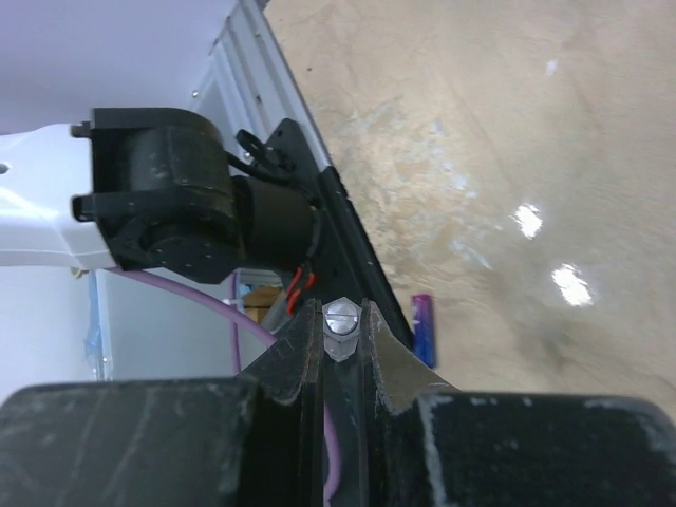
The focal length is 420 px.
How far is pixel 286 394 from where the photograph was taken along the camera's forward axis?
0.072m

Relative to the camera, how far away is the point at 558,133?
7.87 inches

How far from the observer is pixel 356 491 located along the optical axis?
260mm

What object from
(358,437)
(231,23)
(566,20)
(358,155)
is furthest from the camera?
(231,23)

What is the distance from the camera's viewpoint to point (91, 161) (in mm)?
202

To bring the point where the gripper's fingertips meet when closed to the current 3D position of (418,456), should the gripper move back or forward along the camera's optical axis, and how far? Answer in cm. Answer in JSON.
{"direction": "back", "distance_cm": 10.7}

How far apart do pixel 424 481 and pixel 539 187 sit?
19.5 cm

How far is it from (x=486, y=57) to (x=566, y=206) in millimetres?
99

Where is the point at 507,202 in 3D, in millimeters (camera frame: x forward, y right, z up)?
(215, 84, 30)

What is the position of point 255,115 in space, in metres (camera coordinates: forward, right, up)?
(0.402, -0.089, 0.140)

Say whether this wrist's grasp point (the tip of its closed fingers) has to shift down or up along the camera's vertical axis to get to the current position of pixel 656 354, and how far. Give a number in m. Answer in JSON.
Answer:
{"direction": "down", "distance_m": 0.020}

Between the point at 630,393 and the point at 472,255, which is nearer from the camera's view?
the point at 630,393

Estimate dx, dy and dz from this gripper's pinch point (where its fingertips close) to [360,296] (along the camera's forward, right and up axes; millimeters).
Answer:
(117, 11, -5)

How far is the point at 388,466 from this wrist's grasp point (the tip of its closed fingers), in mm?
95

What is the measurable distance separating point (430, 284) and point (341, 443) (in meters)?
0.122

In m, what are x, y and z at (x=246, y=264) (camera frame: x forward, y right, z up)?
(0.268, -0.064, -0.003)

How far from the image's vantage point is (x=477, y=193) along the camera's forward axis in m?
0.228

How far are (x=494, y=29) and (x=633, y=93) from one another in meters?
0.087

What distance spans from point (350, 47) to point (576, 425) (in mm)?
333

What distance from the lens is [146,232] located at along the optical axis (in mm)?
208

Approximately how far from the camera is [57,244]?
0.200m

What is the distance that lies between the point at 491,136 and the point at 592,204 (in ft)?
0.214

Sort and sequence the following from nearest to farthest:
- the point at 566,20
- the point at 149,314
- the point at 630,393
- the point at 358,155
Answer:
the point at 630,393 → the point at 566,20 → the point at 358,155 → the point at 149,314

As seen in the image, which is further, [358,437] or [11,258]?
[358,437]

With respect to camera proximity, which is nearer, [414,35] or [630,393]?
[630,393]

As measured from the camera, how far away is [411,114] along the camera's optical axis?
266mm

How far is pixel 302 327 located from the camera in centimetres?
11.4
